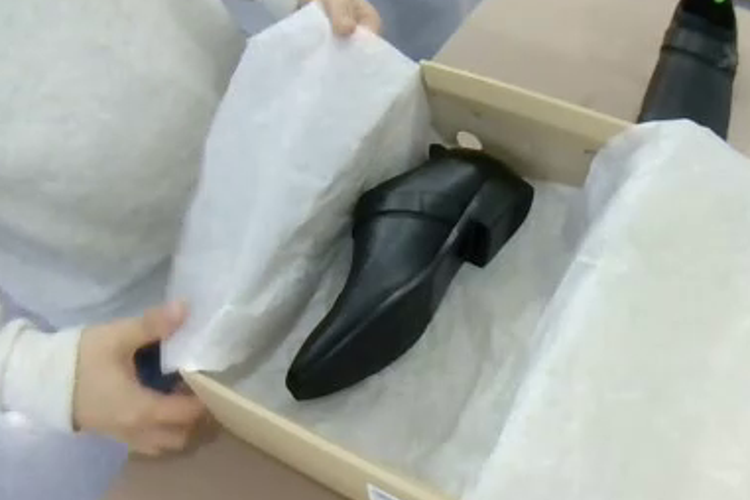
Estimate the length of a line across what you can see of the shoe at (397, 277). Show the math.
Actual span ≈ 8.3 cm
Edges: (352, 236), (433, 310)
Span in the image = √((433 − 352)² + (310 − 236)²) = 110 px
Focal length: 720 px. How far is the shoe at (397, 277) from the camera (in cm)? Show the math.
Distance = focal length × actual span ÷ span in the image = 720 × 8.3 ÷ 110 = 54.3 cm
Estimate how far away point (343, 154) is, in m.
0.534
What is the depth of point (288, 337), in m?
0.568
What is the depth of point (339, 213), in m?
0.560
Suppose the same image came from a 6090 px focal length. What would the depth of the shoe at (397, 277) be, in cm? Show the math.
Distance = focal length × actual span ÷ span in the image = 6090 × 8.3 ÷ 110 = 459.5 cm
